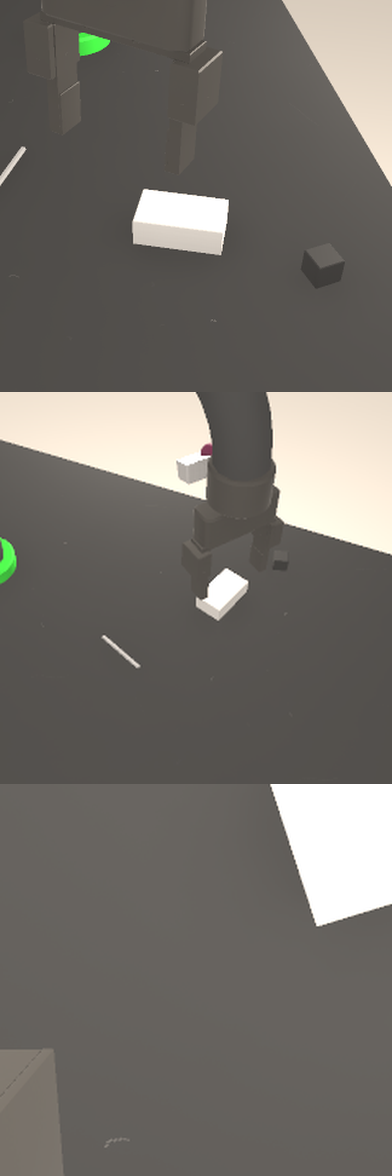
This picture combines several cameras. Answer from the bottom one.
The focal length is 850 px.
- What distance separates the surface at [84, 1113] from the camera (cm)? Format: JSON
- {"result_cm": 25.4}
- What distance separates the surface at [361, 925] from the camera (cm)? Format: JSON
- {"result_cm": 22.5}
- What distance separates the surface at [84, 1085] from the camera (cm)? Format: JSON
- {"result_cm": 25.1}
- What distance separates the surface at [318, 1165] from the camera (cm)? Format: JSON
- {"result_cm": 24.9}
